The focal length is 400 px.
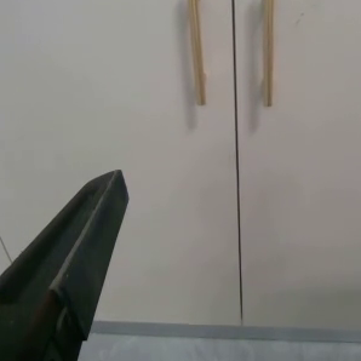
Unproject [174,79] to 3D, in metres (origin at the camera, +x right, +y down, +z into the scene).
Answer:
(-0.005, -0.125, 0.504)

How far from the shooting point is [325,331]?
0.762m

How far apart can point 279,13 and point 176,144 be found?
213mm

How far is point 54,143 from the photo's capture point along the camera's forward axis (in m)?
0.586

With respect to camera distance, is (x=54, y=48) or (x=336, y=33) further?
(x=54, y=48)

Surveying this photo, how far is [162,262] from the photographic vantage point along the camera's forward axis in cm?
67.5

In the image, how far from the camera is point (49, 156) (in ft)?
1.966

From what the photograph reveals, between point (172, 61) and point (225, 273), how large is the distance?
0.359 m

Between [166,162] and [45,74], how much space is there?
187 millimetres

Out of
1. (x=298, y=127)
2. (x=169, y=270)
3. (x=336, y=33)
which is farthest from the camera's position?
(x=169, y=270)

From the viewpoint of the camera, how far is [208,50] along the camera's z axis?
0.477 metres

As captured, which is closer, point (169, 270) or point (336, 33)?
point (336, 33)

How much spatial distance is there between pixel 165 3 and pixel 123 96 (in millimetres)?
128

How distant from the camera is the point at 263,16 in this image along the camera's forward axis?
443 millimetres

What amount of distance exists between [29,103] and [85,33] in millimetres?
130

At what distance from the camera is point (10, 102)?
1.855 feet

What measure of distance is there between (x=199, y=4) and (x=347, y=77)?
0.193 m

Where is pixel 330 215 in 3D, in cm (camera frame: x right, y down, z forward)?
(22.4, 5.2, 56.6)

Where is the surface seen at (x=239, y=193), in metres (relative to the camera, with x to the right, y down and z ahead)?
(0.087, 0.019, 0.576)

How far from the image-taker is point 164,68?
1.638 ft

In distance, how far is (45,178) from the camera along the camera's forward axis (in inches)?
24.46

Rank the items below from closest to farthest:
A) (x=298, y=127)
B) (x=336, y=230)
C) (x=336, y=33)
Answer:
(x=336, y=33), (x=298, y=127), (x=336, y=230)
